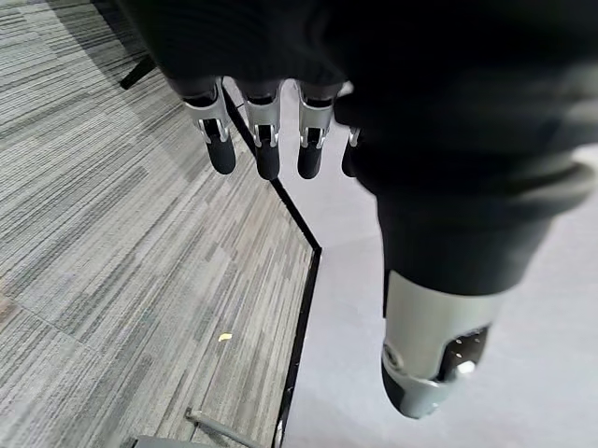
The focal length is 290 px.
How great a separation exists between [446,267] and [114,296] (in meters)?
0.735

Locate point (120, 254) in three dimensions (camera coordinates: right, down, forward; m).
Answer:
(-0.428, 0.031, 0.679)

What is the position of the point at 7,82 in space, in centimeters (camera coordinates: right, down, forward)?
(-57.6, -30.8, 55.7)

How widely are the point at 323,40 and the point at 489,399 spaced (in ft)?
3.487

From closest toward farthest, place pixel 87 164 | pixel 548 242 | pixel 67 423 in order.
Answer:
pixel 67 423, pixel 87 164, pixel 548 242

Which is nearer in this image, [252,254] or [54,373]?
[54,373]

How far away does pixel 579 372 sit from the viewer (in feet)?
2.619

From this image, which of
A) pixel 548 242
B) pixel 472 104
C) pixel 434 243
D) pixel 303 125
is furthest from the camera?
pixel 548 242

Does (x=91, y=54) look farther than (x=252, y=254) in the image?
No

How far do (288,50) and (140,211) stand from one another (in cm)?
80.1

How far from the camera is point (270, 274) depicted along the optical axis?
3.953 feet

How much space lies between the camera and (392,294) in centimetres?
10.4

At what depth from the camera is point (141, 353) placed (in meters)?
0.666

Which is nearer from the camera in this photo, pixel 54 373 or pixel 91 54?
pixel 54 373

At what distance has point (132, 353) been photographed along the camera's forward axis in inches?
25.55

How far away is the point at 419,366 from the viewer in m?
0.108

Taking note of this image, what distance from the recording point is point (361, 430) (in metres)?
0.913

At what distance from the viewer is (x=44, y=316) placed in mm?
527

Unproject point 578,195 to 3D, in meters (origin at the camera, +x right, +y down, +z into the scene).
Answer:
(0.064, -0.011, 0.068)

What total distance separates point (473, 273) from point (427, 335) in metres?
0.031

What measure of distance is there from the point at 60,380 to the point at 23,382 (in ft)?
0.178

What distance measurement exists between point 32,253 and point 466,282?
0.706 meters

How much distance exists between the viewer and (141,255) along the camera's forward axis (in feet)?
2.376
